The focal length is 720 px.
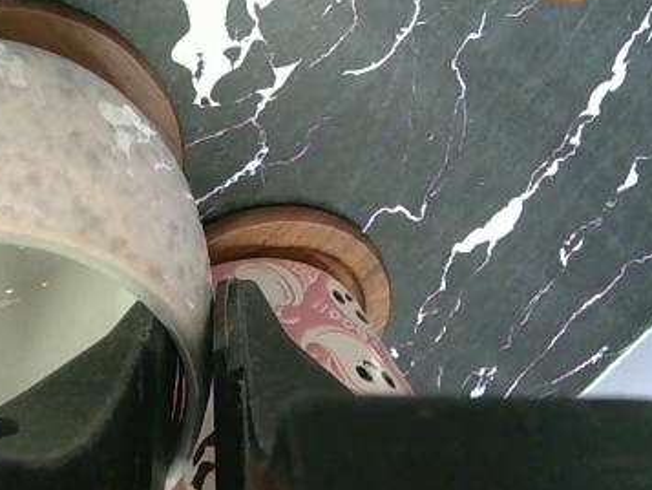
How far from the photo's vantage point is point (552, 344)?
1.010 feet

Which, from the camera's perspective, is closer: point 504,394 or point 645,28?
point 645,28

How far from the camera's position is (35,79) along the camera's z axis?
0.119 meters

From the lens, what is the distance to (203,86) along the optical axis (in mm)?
190

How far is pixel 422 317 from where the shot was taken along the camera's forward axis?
271mm

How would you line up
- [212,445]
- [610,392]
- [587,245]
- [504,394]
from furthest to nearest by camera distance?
[610,392] → [504,394] → [587,245] → [212,445]

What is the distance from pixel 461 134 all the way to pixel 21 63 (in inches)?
5.70

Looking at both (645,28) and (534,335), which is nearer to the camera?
(645,28)

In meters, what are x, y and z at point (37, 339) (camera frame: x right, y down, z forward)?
(-0.072, 0.024, 0.173)

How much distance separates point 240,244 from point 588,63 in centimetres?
12.2

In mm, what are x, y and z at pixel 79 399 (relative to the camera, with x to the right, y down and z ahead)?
(-28, 18, 80)

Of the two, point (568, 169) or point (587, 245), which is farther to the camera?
point (587, 245)

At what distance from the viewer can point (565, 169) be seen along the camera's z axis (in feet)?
0.831

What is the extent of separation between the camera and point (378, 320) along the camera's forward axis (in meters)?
0.252

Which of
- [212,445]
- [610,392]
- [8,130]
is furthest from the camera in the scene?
[610,392]

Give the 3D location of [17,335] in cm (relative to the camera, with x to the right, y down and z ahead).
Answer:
(-7.7, 2.3, 17.2)

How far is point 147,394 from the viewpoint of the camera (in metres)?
0.083

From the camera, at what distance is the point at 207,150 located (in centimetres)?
20.1

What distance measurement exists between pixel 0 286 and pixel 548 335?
21.6 centimetres

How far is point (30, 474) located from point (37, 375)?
13.9 centimetres

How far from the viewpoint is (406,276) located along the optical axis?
0.257 m

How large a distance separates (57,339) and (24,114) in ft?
0.259

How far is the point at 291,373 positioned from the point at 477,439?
0.194 ft
